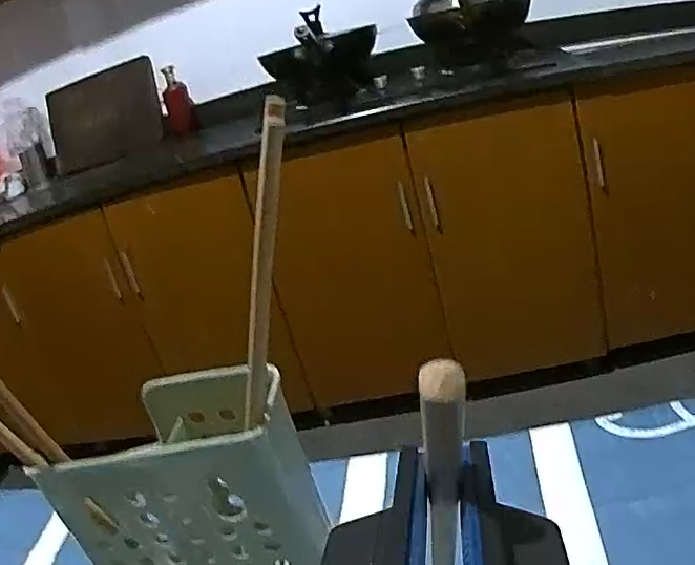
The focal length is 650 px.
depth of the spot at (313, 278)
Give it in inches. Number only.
60.5

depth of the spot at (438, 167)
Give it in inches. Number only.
55.0

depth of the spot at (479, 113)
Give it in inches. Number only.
52.9

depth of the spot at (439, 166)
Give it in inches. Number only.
54.9

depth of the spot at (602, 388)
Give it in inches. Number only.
58.2

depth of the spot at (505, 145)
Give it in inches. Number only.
53.5

